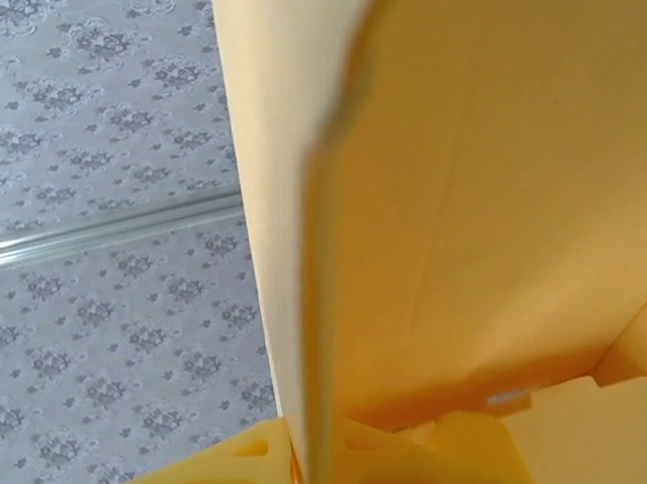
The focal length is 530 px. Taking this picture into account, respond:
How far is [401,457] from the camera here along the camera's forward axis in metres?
0.075

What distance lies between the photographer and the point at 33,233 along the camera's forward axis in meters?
0.743

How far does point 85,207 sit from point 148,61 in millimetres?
281

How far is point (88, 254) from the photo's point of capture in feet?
2.510

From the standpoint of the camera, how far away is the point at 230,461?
0.075 meters

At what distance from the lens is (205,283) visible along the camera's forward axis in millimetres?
759

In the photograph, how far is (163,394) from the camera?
68.2 cm

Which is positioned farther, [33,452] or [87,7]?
[33,452]

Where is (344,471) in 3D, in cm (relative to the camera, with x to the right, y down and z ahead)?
(0.3, 3.1, 7.1)

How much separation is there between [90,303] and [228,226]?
0.743ft

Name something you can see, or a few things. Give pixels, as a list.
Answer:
- box (504,180)

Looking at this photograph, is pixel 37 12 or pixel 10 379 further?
pixel 10 379

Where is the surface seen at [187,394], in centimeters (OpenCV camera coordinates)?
(-17.9, 20.0, 68.4)

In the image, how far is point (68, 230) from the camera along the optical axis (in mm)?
756

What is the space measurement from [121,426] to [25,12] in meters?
0.484

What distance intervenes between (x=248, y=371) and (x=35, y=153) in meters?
0.381

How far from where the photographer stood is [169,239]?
2.584 ft

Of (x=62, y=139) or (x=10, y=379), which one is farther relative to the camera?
(x=10, y=379)
